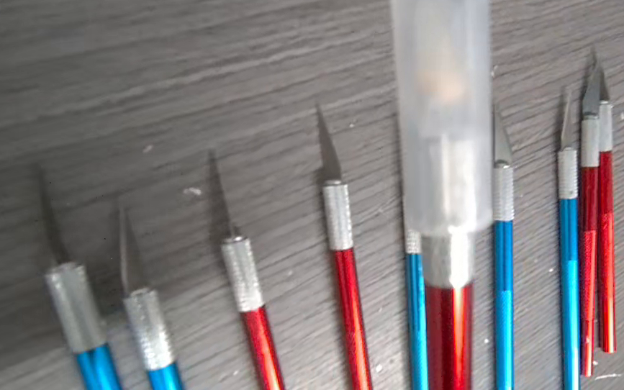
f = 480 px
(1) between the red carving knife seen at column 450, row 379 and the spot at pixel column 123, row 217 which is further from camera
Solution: The spot at pixel column 123, row 217.
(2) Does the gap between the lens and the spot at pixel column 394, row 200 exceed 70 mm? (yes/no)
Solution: Yes.
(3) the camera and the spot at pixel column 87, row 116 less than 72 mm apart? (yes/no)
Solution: No.
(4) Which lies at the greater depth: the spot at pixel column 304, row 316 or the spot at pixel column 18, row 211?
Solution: The spot at pixel column 304, row 316.
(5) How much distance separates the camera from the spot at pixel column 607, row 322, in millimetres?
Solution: Approx. 200 mm.
